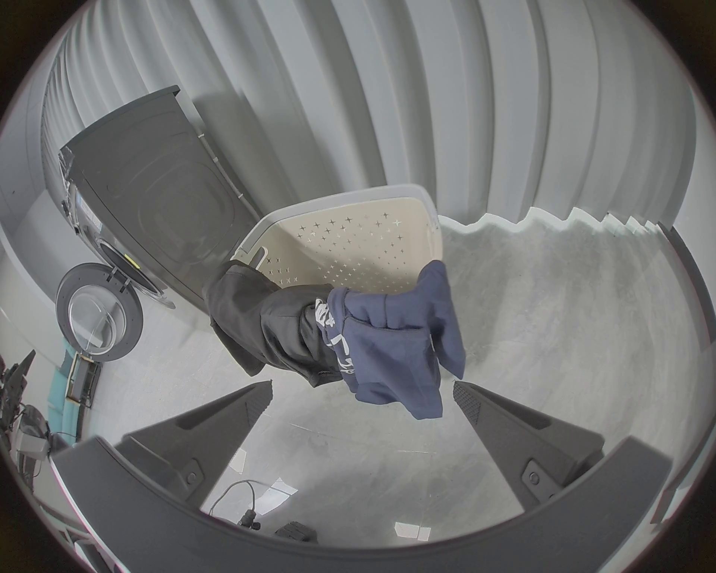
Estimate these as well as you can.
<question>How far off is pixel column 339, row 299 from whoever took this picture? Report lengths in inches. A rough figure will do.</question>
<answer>Roughly 9 inches</answer>
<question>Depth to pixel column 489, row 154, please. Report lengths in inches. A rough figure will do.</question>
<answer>Roughly 19 inches</answer>
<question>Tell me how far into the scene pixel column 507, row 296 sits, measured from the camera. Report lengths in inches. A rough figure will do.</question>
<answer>Roughly 19 inches</answer>
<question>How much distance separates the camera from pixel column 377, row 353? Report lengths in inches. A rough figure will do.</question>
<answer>Roughly 8 inches</answer>
